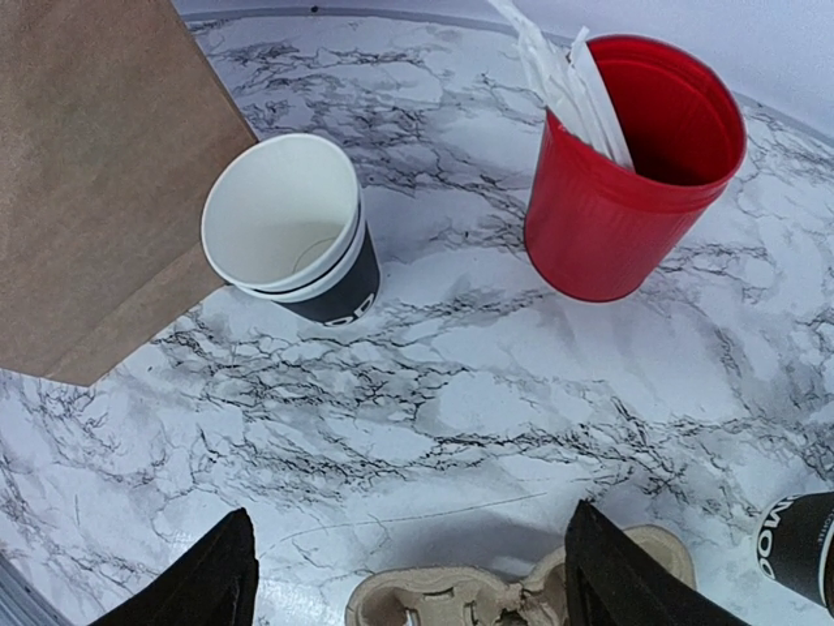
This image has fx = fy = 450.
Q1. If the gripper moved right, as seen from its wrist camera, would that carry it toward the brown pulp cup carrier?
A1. yes

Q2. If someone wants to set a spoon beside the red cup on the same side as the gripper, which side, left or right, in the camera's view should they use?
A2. left

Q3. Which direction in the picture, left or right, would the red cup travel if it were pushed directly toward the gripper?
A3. left

